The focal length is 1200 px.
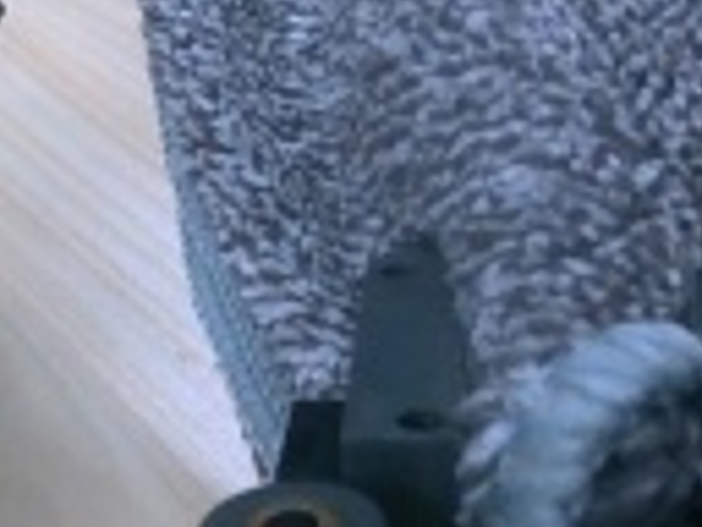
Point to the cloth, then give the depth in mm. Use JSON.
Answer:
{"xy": [578, 24], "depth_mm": 117}

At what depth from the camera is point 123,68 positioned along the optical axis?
0.323m

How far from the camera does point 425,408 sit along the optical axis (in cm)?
7.9

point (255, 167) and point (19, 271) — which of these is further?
point (19, 271)

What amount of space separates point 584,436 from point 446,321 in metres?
0.016

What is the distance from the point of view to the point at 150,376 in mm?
262

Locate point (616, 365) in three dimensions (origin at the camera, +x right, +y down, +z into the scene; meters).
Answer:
(0.019, 0.007, 0.082)

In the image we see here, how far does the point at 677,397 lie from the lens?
0.083 metres

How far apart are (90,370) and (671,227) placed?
192 mm

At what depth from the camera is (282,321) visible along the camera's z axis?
11.0 cm

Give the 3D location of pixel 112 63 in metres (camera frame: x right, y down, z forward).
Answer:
(-0.063, -0.053, 0.325)

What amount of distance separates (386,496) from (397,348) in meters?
0.013

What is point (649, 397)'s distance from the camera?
3.21 inches

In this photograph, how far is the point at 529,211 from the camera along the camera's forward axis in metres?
0.095

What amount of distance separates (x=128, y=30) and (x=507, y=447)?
0.890ft

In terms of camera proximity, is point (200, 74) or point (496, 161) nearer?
point (496, 161)

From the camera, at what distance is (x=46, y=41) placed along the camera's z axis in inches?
13.24
